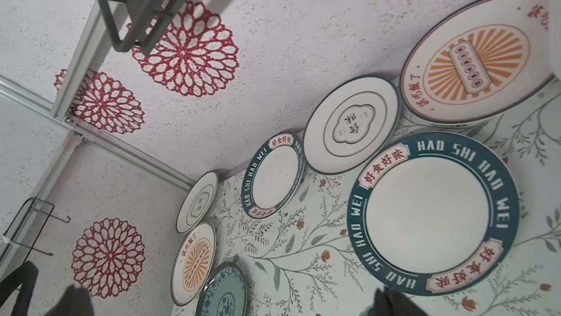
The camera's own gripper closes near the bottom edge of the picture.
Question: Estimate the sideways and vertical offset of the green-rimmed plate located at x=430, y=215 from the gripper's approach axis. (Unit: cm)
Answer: right by 22.4 / down by 13.8

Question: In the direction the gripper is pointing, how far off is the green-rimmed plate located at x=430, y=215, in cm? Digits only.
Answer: 20.0

